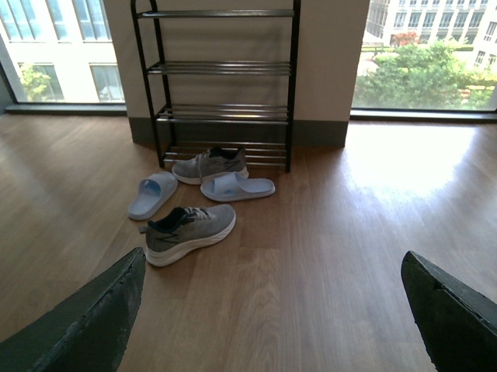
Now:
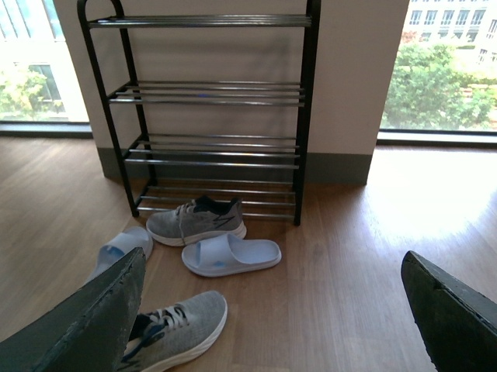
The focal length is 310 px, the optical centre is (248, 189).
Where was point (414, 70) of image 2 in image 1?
[412, 71]
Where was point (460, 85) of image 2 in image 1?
[457, 86]
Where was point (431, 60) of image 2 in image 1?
[429, 62]
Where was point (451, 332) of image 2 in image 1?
on the gripper
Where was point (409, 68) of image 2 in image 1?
[407, 69]
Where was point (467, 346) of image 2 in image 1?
on the gripper
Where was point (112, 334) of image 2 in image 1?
on the gripper
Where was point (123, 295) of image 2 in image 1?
on the gripper
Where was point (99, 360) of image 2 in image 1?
on the gripper
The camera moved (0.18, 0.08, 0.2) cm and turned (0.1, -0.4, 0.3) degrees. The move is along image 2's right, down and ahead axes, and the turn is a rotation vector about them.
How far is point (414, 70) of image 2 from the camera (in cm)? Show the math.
In image 1: (412, 71)
Lens distortion: small
Corrected for the turn = (412, 71) rotated by (-0.1, 0.4, -0.3) degrees = (414, 70)
Shift in x = 414 - 414 = 0 px, too small to triangulate
Estimated depth ~ 138.7 cm
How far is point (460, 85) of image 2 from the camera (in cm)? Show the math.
In image 1: (457, 86)
Lens distortion: small
Corrected for the turn = (457, 86) rotated by (-0.1, 0.4, -0.3) degrees = (459, 85)
Shift in x = 459 - 460 = -1 px, too small to triangulate
Estimated depth ~ 140.5 cm
